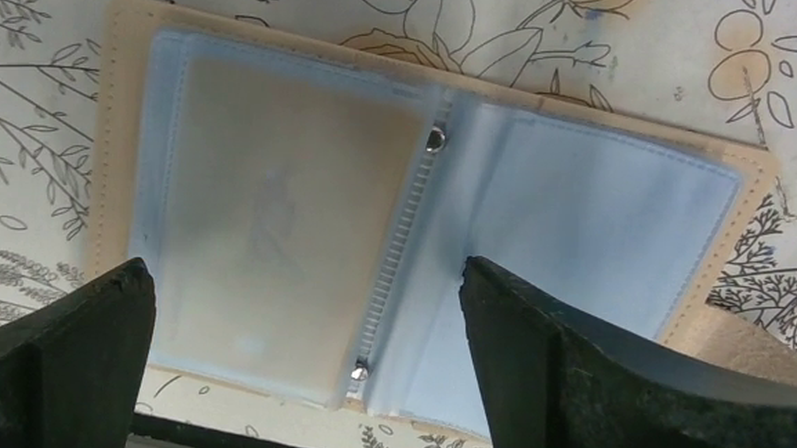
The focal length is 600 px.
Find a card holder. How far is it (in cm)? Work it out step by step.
Pixel: (282, 136)
Edges: (136, 189), (385, 247)
Span in pixels = sqrt((385 - 136)^2 + (247 - 189)^2) = 256 px
Actual span: about 6.6 cm
Distance = focal length * actual span / span in pixels = 600 * 6.6 / 256 = 15.5 cm
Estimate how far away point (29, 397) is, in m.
0.084
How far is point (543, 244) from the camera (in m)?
0.149
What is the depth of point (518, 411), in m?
0.109
